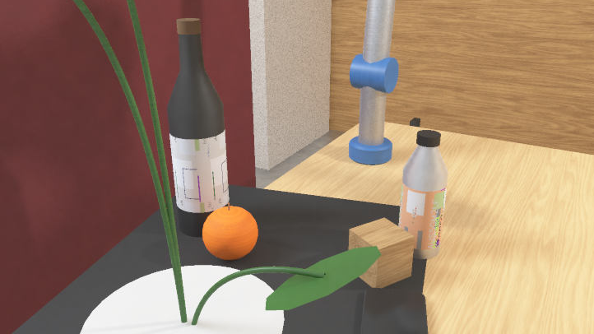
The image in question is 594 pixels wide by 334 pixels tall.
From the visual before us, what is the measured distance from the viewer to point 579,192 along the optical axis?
0.888 m

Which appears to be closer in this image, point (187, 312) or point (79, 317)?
point (187, 312)

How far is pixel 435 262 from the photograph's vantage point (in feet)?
2.283

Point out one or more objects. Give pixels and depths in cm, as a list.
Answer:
- cube [390, 248]: 62.7 cm
- bottle [424, 195]: 66.5 cm

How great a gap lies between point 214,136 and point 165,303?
1.104 ft

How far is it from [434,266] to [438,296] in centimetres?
6.4

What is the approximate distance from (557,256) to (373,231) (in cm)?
26.8

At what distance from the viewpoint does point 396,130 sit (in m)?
1.197

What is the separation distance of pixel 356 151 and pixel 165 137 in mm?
442

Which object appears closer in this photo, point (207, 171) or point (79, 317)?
point (79, 317)

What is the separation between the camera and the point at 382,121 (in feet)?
3.269

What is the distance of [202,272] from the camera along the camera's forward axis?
0.447 m

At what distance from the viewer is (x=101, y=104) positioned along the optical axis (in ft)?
3.285

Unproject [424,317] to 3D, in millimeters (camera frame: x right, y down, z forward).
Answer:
(142, 167, 579)

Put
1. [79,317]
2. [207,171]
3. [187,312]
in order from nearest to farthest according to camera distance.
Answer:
[187,312] → [79,317] → [207,171]

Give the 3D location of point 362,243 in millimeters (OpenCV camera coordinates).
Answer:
(81, 95, 642)

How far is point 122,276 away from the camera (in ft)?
2.200

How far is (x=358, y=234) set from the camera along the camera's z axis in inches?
25.59
